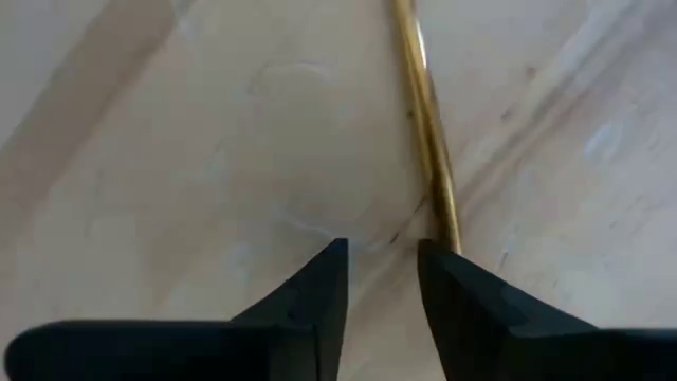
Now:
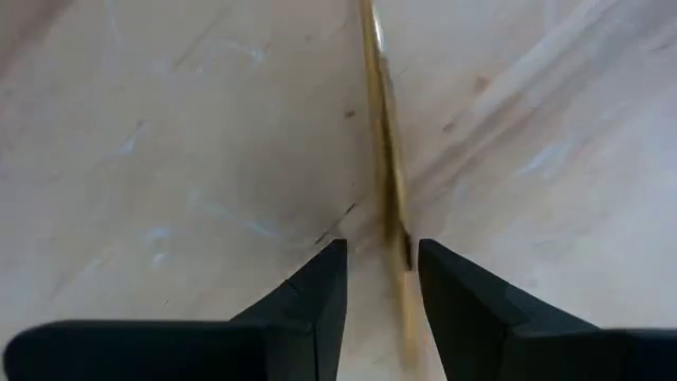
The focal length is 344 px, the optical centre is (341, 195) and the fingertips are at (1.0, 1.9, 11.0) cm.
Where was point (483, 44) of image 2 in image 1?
[527, 36]
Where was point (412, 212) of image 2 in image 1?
[471, 209]
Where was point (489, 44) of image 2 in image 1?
[533, 35]
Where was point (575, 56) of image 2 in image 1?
[618, 36]
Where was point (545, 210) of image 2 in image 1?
[608, 192]
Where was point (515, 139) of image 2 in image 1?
[571, 122]
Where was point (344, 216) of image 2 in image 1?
[413, 216]
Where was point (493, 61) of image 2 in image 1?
[539, 51]
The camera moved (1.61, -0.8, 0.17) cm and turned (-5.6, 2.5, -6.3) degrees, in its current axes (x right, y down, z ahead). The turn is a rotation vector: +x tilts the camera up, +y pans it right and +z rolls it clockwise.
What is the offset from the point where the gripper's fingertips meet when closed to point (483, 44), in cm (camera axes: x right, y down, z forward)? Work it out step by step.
Match in image 1: (527, 36)
Lens distortion: small
With the camera's turn undone = (527, 36) rotated by (5.6, -2.5, 6.3) degrees = (535, 19)
Shift in x = 535 - 483 = 52 px
Pixels from centre = 535 - 341 = 194 px
Depth = (focal length * move right - pixels from centre * move ahead) / shift = (344 * 1.61 - 194 * 0.17) / 52 = (553.84 - 32.98) / 52 = 520.86 / 52 = 10.0 cm
Right of the camera = (x - centre x) * depth / focal length = (483 - 341) * 10.0 / 344 = 4.1 cm
Down from the camera = (y - centre y) * depth / focal length = (44 - 195) * 10.0 / 344 = -4.4 cm
From the fingertips = (right, down, depth) - fingertips = (4.1, -4.4, 10.0) - (1.0, 1.9, 11.0) = (3.1, -6.3, -1.0) cm
Is that point where the fingertips would close? no
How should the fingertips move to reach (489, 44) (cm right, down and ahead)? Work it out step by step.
Match in image 1: (533, 35)
Lens distortion: small
With the camera's turn undone = (533, 35) rotated by (5.6, -2.5, 6.3) degrees = (541, 19)
Shift in x = 541 - 489 = 52 px
Pixels from centre = 541 - 341 = 200 px
Depth = (focal length * move right - pixels from centre * move ahead) / shift = (344 * 1.61 - 200 * 0.17) / 52 = (553.84 - 34) / 52 = 519.84 / 52 = 10.0 cm
Right of the camera = (x - centre x) * depth / focal length = (489 - 341) * 10.0 / 344 = 4.3 cm
Down from the camera = (y - centre y) * depth / focal length = (44 - 195) * 10.0 / 344 = -4.4 cm
From the fingertips = (right, down, depth) - fingertips = (4.3, -4.4, 10.0) - (1.0, 1.9, 11.0) = (3.3, -6.3, -1.0) cm
Is that point where the fingertips would close? no
